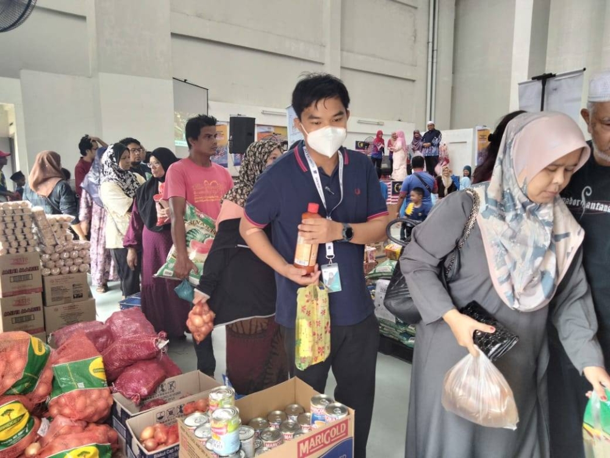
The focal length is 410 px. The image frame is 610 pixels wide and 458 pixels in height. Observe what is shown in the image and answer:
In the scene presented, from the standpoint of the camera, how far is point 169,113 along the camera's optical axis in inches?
268

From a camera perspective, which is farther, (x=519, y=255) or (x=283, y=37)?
(x=283, y=37)

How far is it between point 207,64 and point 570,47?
7755mm

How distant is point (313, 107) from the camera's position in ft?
4.56

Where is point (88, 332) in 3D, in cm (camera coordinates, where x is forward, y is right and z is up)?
(216, -114, -55)

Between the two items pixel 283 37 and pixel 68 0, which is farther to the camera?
pixel 283 37

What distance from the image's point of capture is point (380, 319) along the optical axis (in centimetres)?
301

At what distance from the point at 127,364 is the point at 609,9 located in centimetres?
1068

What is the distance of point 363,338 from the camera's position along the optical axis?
1497 mm

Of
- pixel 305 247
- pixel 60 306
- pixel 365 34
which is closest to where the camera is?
pixel 305 247

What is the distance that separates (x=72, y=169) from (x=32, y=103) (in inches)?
45.1

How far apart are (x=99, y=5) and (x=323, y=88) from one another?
20.8 ft

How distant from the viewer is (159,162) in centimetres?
302

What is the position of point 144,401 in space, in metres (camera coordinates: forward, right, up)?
(1.81, -0.71, -0.76)

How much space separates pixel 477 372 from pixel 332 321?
1.64 ft

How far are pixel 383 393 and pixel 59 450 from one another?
5.66ft

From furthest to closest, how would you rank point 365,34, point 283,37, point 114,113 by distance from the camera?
1. point 365,34
2. point 283,37
3. point 114,113

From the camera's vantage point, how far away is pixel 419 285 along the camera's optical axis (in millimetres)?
1239

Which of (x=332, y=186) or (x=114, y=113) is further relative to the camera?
(x=114, y=113)

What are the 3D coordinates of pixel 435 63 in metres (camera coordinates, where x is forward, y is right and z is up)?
(13.04, 4.17, 5.28)

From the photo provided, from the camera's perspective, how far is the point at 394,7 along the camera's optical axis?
12266 mm

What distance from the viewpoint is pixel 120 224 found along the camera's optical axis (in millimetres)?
3859

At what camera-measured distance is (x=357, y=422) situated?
5.15ft
